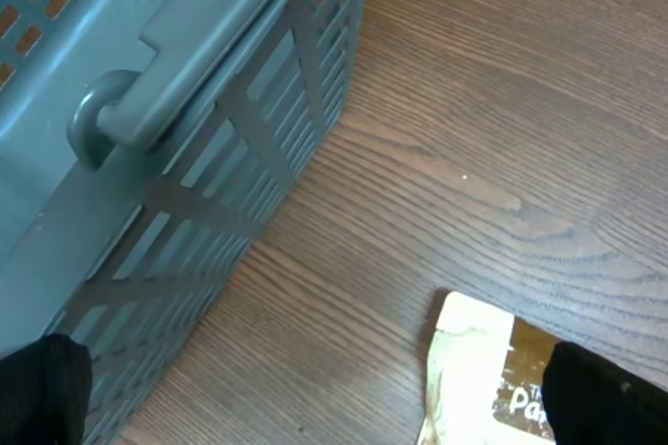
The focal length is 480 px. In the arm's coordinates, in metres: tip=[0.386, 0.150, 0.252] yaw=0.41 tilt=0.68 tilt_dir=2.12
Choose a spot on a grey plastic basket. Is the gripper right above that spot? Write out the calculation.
Grey plastic basket: at (123, 34)
Spot straight below the gripper: (348, 317)
Error right in the image ~ -0.181 m
Error up in the image ~ 0.221 m
Image right, in the arm's axes = (cos(yaw), sin(yaw)) = (cos(0.41), sin(0.41)) = (0.917, 0.399)
Image up, in the arm's axes = (-sin(yaw), cos(yaw)) = (-0.399, 0.917)
Move = error right * image right + error up * image up = -0.181 * (0.917, 0.399) + 0.221 * (-0.399, 0.917) = (-0.254, 0.130) m
Target = tip + move = (0.386, 0.150) + (-0.254, 0.130) = (0.132, 0.280) m
Distance to move = sqrt((-0.254)**2 + 0.130**2) = 0.285 m
Lined up (within 0.02 m)? 0.285 >= 0.02, so no
